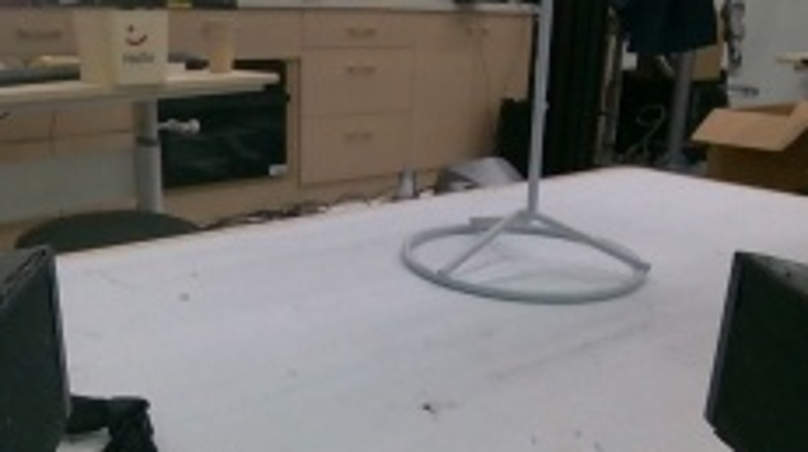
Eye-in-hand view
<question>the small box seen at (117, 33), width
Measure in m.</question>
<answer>0.18 m.</answer>
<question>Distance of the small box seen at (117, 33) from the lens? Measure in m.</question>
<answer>1.46 m.</answer>
